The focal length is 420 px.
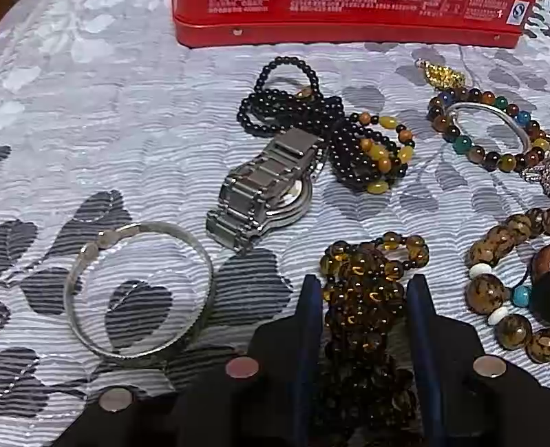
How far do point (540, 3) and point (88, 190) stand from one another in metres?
0.464

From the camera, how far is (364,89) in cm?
20.0

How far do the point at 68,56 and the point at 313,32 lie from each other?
5.48 inches

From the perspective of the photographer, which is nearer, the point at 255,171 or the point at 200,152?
the point at 255,171

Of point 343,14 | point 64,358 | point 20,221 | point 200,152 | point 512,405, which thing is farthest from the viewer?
point 343,14

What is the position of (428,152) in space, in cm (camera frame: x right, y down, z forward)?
(6.6, -3.0, 17.3)

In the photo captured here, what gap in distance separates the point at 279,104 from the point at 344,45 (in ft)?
0.283

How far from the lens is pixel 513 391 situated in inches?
2.58

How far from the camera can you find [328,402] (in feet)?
0.350

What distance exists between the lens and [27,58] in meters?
0.197

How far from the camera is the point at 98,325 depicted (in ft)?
0.382

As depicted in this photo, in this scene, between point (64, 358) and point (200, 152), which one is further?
point (200, 152)

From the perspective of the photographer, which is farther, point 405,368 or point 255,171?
point 255,171

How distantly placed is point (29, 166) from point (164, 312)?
0.088m

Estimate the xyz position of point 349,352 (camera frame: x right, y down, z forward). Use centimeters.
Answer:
(2.0, 3.7, 11.4)

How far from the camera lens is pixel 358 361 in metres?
0.112

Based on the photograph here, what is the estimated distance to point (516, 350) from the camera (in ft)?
0.375

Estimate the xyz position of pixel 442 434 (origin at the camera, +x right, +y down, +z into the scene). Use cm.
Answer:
(2.8, 3.9, 6.5)

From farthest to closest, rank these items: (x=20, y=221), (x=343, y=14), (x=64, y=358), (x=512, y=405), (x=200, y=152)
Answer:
(x=343, y=14), (x=200, y=152), (x=20, y=221), (x=64, y=358), (x=512, y=405)

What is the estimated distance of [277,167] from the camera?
14.4 cm

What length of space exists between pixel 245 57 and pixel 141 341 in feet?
0.505

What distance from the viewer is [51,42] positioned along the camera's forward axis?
20.8cm

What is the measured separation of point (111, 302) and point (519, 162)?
176mm
